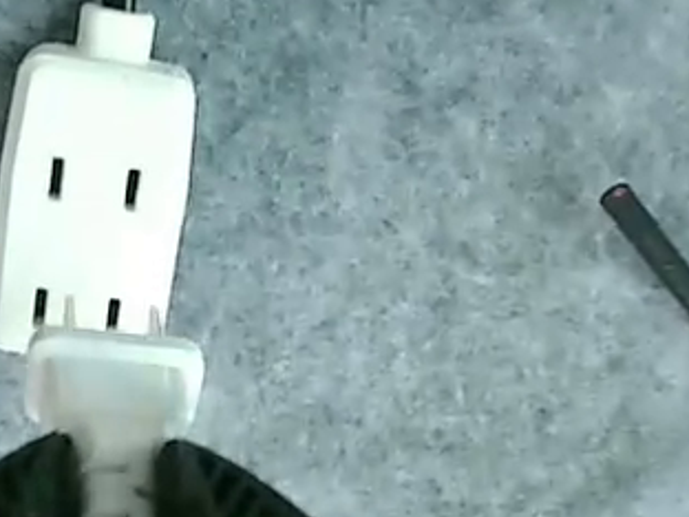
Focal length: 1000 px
(1) The two-prong plug at 111,387 — depth?
[1] 13.1 cm [2] 19.9 cm
Solution: [1]
(2) Estimate the camera's range to the spot at pixel 36,175.
[1] 4.5 cm [2] 8.7 cm [3] 16.5 cm
Solution: [3]
(3) Which is the closer of the two, the outlet block at 93,186 or the spot at pixel 347,465?
[1] the outlet block at 93,186 [2] the spot at pixel 347,465
Solution: [1]
